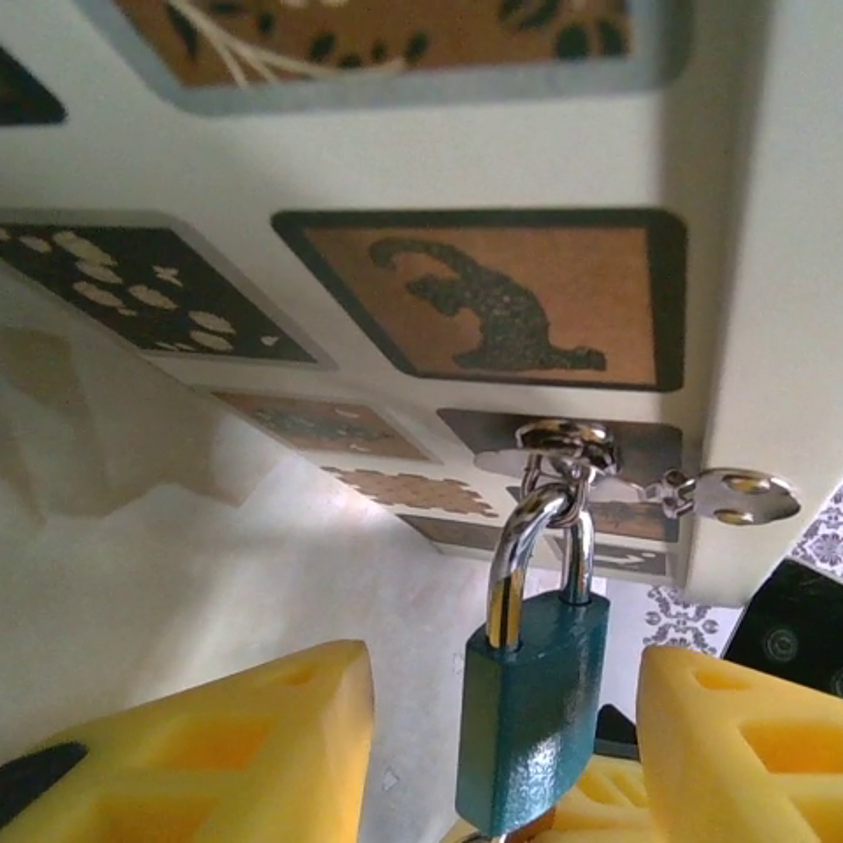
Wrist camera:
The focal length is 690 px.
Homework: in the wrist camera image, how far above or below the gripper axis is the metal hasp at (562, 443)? up by 35mm
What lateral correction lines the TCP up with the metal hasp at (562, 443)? right by 6mm
